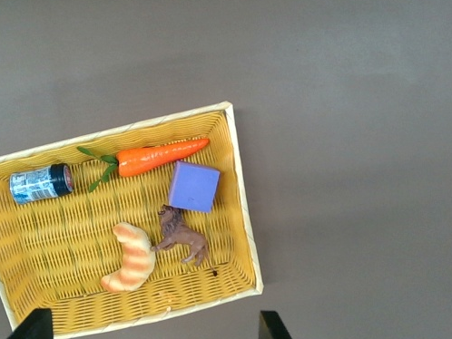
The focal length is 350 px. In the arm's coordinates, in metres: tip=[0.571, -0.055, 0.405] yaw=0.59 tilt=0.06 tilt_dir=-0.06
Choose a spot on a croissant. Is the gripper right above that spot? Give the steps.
Croissant: pixel (139, 257)
Where the gripper would land: (161, 190)
Gap right in the image ≈ -0.037 m
Gap up in the image ≈ -0.102 m
Image right, in the arm's axes = (cos(yaw), sin(yaw)) = (cos(0.59), sin(0.59)) = (0.831, 0.556)
Image up, in the arm's axes = (-sin(yaw), cos(yaw)) = (-0.556, 0.831)
Move = gap right × image right + gap up × image up = -0.037 × (0.831, 0.556) + (-0.102) × (-0.556, 0.831) = (0.026, -0.105) m
Goal = tip + move = (0.571, -0.055) + (0.026, -0.105) = (0.597, -0.160) m
Length of the move = √(0.026² + (-0.105)²) = 0.108 m
Lined up (within 0.02 m)? 0.108 ≥ 0.02, so no
